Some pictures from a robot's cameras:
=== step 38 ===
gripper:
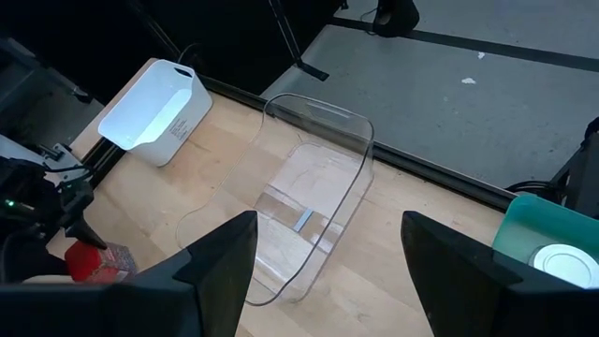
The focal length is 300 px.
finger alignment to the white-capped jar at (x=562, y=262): 20 centimeters right and 10 centimeters down
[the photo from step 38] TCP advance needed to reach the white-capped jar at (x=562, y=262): 11 centimeters
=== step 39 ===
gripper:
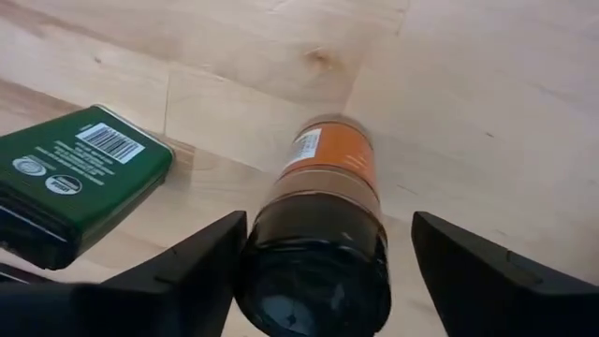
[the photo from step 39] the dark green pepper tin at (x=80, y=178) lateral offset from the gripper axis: 12 centimeters left
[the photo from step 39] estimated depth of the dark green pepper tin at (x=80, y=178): 14 centimeters
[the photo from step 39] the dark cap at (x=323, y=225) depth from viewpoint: 8 centimeters
